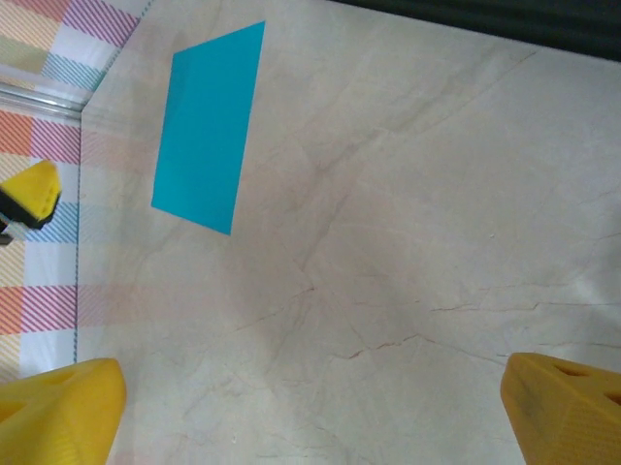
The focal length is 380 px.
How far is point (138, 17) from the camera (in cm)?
58.6
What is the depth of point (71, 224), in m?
0.79
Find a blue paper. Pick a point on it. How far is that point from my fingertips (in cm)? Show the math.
Where the fingertips would meet: pixel (312, 377), depth: about 9.3 cm
Blue paper: pixel (214, 73), depth: about 38.4 cm
Ahead = object depth - fingertip depth = 38.4 - 9.3 = 29.1 cm
Right of the fingertips: about -9.4 cm
Down from the fingertips: about -19.8 cm
Straight-line distance = sqrt(ahead^2 + right^2 + down^2) = sqrt(29.1^2 + (-9.4)^2 + (-19.8)^2) = 36.4 cm
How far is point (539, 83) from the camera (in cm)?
17.0
